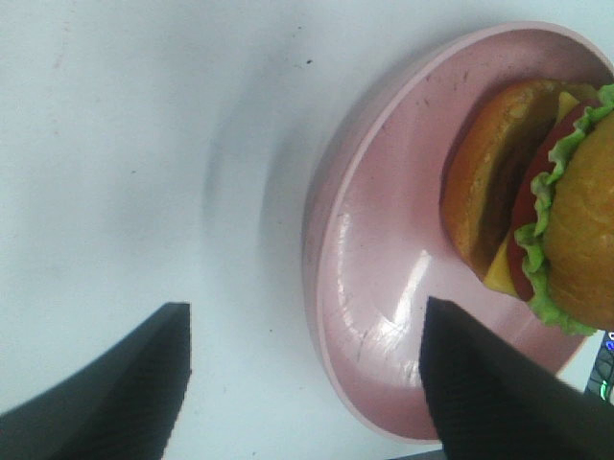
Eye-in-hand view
Q: Given the spot at pixel (464, 240) and the spot at pixel (67, 310), return the one closer to the camera.
A: the spot at pixel (67, 310)
Q: Given the spot at pixel (317, 390) and the spot at pixel (487, 179), return the one closer to the camera.
A: the spot at pixel (487, 179)
Q: Given the spot at pixel (459, 354) and the spot at pixel (550, 94), return the one closer to the camera.
A: the spot at pixel (459, 354)
Q: Quick one: depth of the spot at pixel (99, 290)?
A: 0.18 m
Q: what's the real distance the spot at pixel (317, 390) to the spot at pixel (67, 310)
A: 0.13 m
